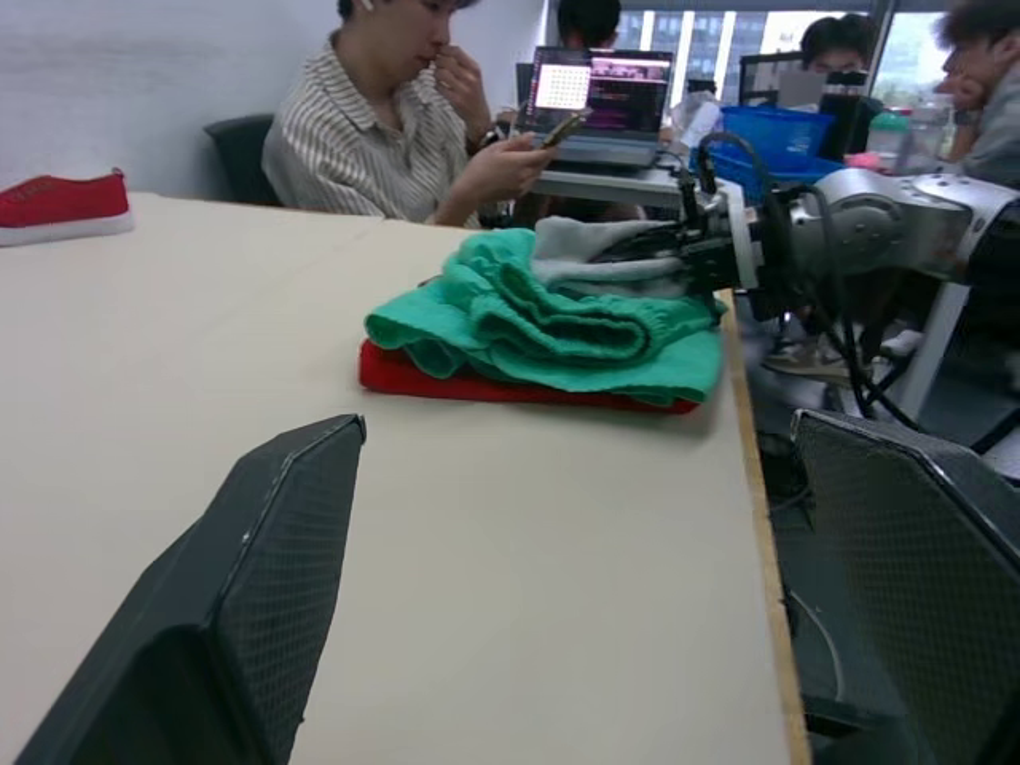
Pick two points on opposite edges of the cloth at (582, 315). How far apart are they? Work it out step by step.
True size ≈ 20.9 cm
Edges: (404, 294), (715, 332)
Size in pixels = sqrt((715 - 404)^2 + (332 - 294)^2) = 313 px
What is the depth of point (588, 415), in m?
0.386
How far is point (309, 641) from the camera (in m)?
0.074
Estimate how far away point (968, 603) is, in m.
0.063
